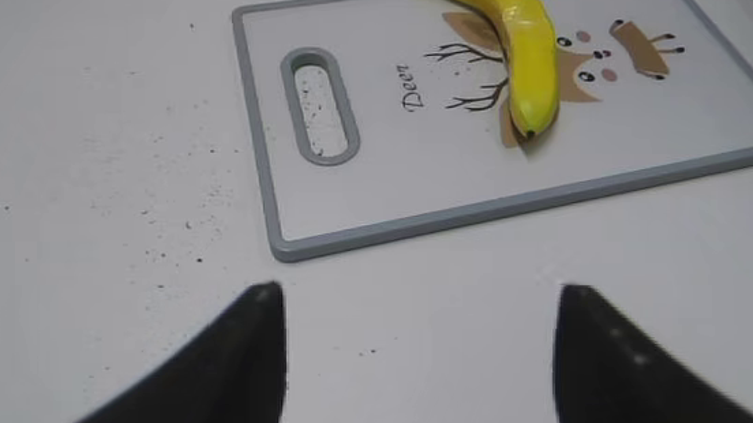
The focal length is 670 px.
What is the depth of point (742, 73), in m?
0.508
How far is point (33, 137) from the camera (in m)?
0.438
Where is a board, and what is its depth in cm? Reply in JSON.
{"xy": [379, 219], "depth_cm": 40.7}
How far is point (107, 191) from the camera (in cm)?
41.4
